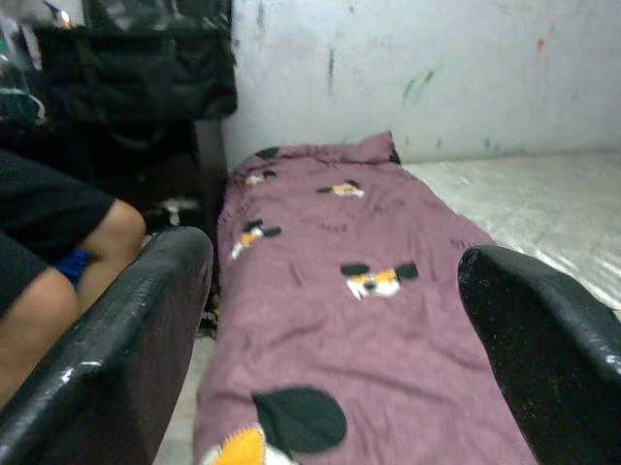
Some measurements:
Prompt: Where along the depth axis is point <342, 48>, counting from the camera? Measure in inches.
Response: roughly 50.5 in

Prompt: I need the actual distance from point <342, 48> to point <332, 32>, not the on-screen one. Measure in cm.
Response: roughly 5.8 cm

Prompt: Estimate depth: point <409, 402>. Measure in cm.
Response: roughly 42.8 cm

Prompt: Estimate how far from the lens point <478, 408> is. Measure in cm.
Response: roughly 40.9 cm

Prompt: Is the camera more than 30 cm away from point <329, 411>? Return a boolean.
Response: true

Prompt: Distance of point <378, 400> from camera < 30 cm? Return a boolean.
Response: false

